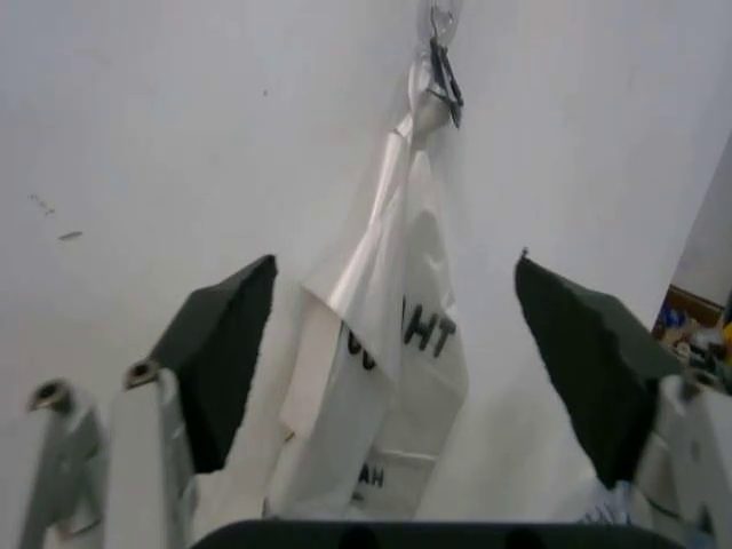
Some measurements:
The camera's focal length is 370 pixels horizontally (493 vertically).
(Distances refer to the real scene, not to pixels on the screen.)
Report the point-to-point distance between pixel <96, 88> and pixel <95, 205>.
5.8 centimetres
Which is closer to where the photo was taken from, pixel <151, 271> or pixel <46, 138>?
pixel <46, 138>
What's the distance to pixel <96, 88> from the camera position?
24.0 centimetres
What's the range from the camera to pixel <101, 200>?
25.5 centimetres
